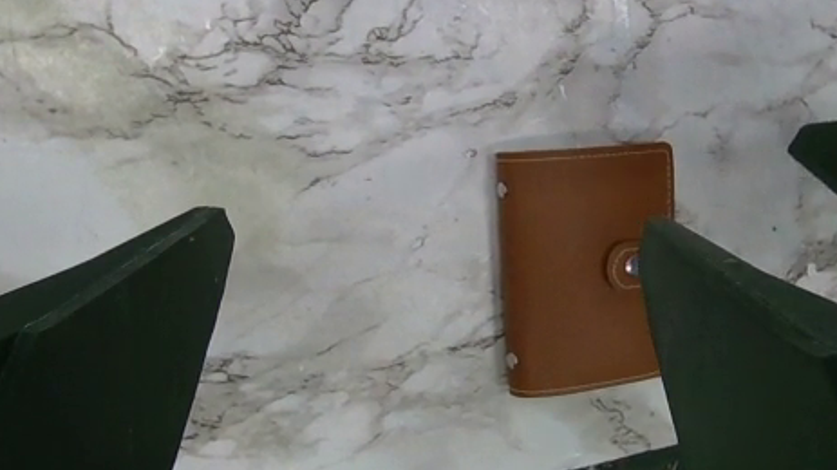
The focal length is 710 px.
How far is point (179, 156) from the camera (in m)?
0.270
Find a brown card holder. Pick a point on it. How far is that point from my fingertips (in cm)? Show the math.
Where the fingertips would meet: pixel (426, 235), depth ~ 14.9 cm
Brown card holder: pixel (573, 214), depth ~ 29.9 cm
Forward = object depth - fingertip depth = 29.9 - 14.9 = 15.0 cm
Right of the fingertips ~ 5.6 cm
Down from the fingertips ~ 1.0 cm
Straight-line distance = sqrt(forward**2 + right**2 + down**2) = sqrt(15.0**2 + 5.6**2 + 1.0**2) = 16.0 cm
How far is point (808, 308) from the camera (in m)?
0.094
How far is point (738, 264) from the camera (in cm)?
11.3
